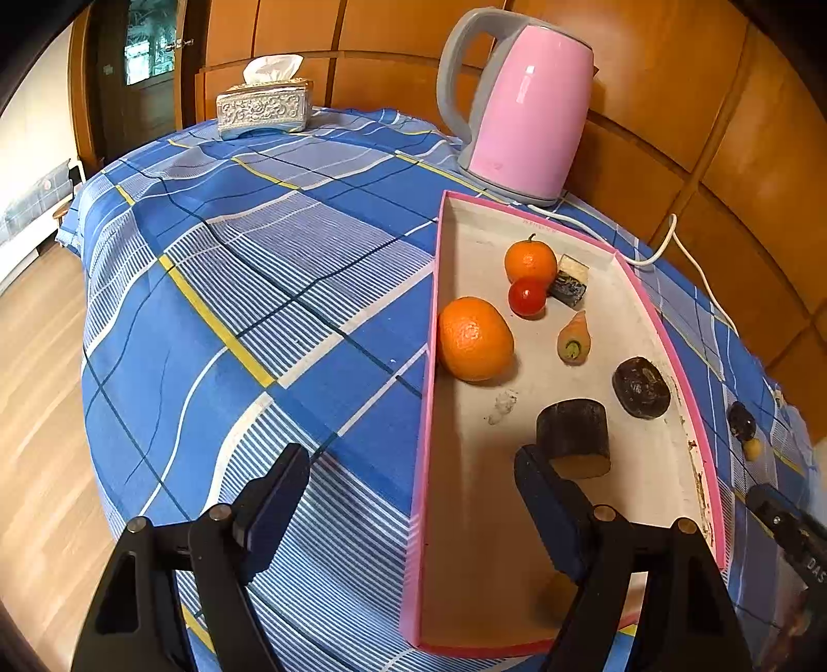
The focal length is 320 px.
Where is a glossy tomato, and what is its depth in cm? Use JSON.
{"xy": [527, 296], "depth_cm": 18.8}
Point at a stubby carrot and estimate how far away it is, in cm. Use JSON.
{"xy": [574, 341], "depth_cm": 17.2}
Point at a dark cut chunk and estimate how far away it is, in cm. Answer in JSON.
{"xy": [574, 434], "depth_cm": 12.2}
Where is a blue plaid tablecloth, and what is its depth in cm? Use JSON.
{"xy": [248, 290], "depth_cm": 17.6}
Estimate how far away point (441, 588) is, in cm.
10.1
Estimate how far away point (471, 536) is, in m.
0.115
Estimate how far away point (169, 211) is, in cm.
22.4
